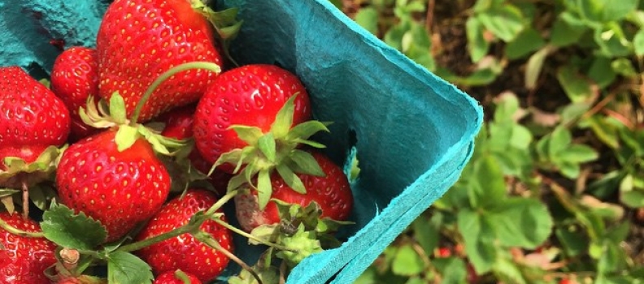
Physically, the ripe red strawberry @ (245,107) is about 33 millimetres in length.
Lengthwise, the green strawberry calyx @ (131,123) comes in at around 38 millimetres.
The distance from the camera to the ripe red strawberry @ (245,107) is 289 millimetres.
Side to side, the width of the strawberry stem @ (181,229) is about 2 millimetres.
